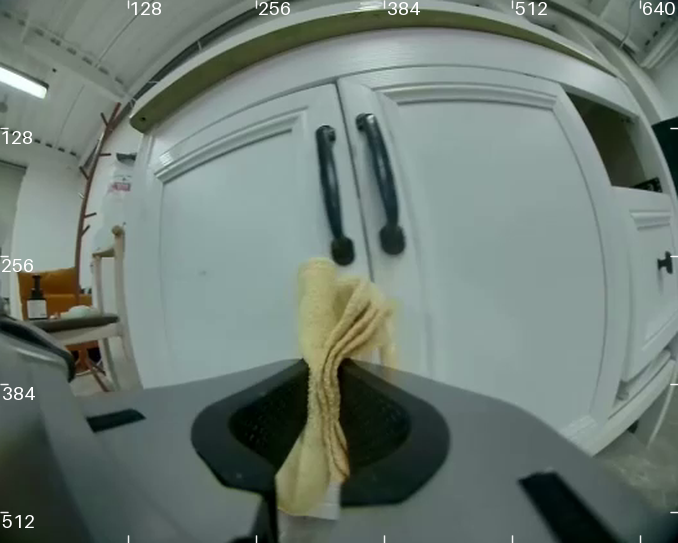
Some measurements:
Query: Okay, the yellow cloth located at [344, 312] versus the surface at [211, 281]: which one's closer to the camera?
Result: the yellow cloth located at [344, 312]
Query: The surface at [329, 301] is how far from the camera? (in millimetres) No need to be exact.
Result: approx. 104 mm
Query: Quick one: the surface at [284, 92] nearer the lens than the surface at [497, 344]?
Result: no
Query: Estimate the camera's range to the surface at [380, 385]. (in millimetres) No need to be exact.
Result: approx. 76 mm
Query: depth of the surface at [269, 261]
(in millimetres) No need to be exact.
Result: approx. 161 mm
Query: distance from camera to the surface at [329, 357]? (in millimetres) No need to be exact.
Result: approx. 97 mm
